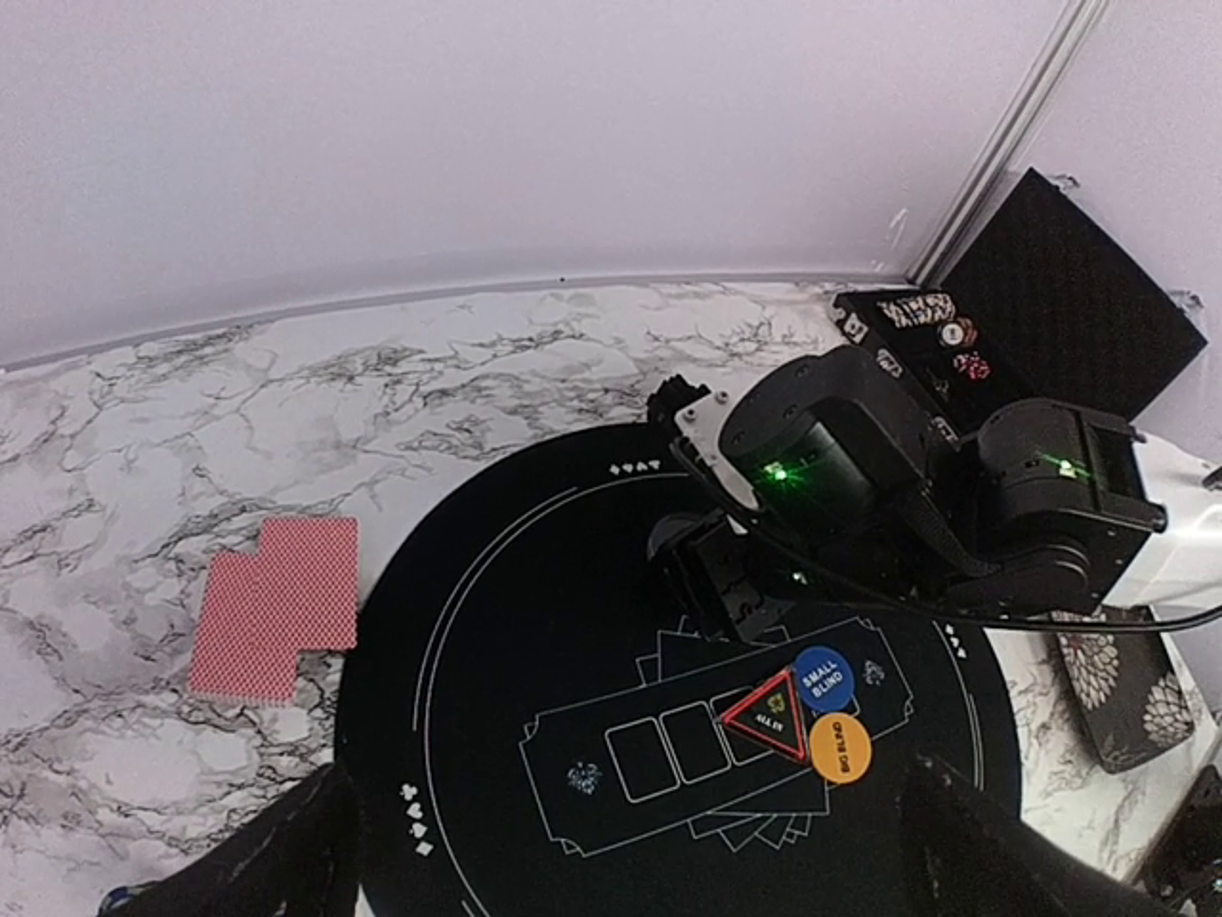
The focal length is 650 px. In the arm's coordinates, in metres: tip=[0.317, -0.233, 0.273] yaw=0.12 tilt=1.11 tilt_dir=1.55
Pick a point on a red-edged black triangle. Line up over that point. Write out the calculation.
Red-edged black triangle: pixel (764, 717)
Where the gripper would land: (497, 867)
Offset right in the image ≈ 0.162 m
Offset up in the image ≈ 0.096 m
Image right, in the arm's axes = (cos(yaw), sin(yaw)) = (cos(0.12), sin(0.12)) = (0.993, 0.120)
Image up, in the arm's axes = (-sin(yaw), cos(yaw)) = (-0.120, 0.993)
Move = offset right × image right + offset up × image up = 0.162 × (0.993, 0.120) + 0.096 × (-0.120, 0.993) = (0.149, 0.115) m
Goal = tip + move = (0.317, -0.233) + (0.149, 0.115) = (0.466, -0.118) m
Length of the move = √(0.149² + 0.115²) = 0.188 m
Lined up already (within 0.02 m)? 0.188 ≥ 0.02, so no
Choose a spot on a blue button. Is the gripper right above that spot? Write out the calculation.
Blue button: pixel (821, 681)
Where the gripper would land: (497, 867)
Offset right in the image ≈ 0.209 m
Offset up in the image ≈ 0.122 m
Image right, in the arm's axes = (cos(yaw), sin(yaw)) = (cos(0.12), sin(0.12)) = (0.993, 0.120)
Image up, in the arm's axes = (-sin(yaw), cos(yaw)) = (-0.120, 0.993)
Move = offset right × image right + offset up × image up = 0.209 × (0.993, 0.120) + 0.122 × (-0.120, 0.993) = (0.193, 0.146) m
Goal = tip + move = (0.317, -0.233) + (0.193, 0.146) = (0.510, -0.087) m
Length of the move = √(0.193² + 0.146²) = 0.242 m
Lined up (within 0.02 m)? 0.242 ≥ 0.02, so no
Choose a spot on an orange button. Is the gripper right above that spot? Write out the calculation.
Orange button: pixel (841, 747)
Where the gripper would land: (497, 867)
Offset right in the image ≈ 0.216 m
Offset up in the image ≈ 0.074 m
Image right, in the arm's axes = (cos(yaw), sin(yaw)) = (cos(0.12), sin(0.12)) = (0.993, 0.120)
Image up, in the arm's axes = (-sin(yaw), cos(yaw)) = (-0.120, 0.993)
Move = offset right × image right + offset up × image up = 0.216 × (0.993, 0.120) + 0.074 × (-0.120, 0.993) = (0.206, 0.099) m
Goal = tip + move = (0.317, -0.233) + (0.206, 0.099) = (0.523, -0.134) m
Length of the move = √(0.206² + 0.099²) = 0.229 m
Lined up (within 0.02 m)? 0.229 ≥ 0.02, so no
